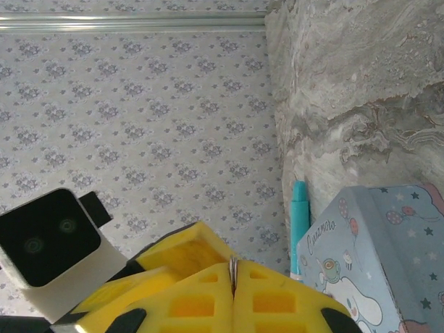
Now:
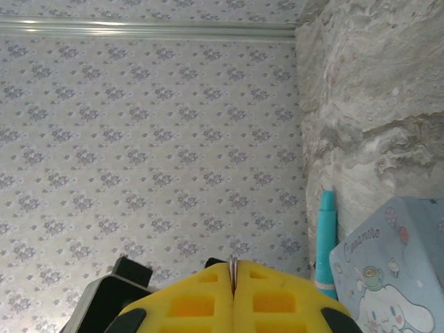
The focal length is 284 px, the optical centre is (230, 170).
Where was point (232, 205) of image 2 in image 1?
[208, 200]
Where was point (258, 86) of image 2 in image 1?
[230, 77]
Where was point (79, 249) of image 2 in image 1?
hidden
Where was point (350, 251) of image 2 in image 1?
[312, 243]
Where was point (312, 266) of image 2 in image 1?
[290, 257]
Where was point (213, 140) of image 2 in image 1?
[186, 134]
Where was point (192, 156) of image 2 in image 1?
[165, 152]
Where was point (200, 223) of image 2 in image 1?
[178, 220]
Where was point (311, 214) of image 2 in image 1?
[287, 205]
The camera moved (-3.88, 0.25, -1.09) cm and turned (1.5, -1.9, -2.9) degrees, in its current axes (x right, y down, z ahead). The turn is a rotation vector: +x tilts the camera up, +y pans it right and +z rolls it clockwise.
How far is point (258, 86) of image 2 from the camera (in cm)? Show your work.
Same point in image 1: (230, 77)
Lens distortion: small
Corrected for the turn = (230, 77) rotated by (-1.5, 1.9, 2.9) degrees = (244, 85)
Shift in x = 244 - 258 = -14 px
Pixels from centre = 244 - 230 = 14 px
Depth = (focal length * move right - pixels from centre * move ahead) / shift = (284 * (-3.88) - 14 * (-1.09)) / (-14) = (-1101.92 - (-15.26)) / (-14) = -1086.66 / (-14) = 77.6 cm
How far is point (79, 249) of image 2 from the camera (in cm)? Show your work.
Same point in image 1: hidden, so can't triangulate
Depth ~ 68.3 cm
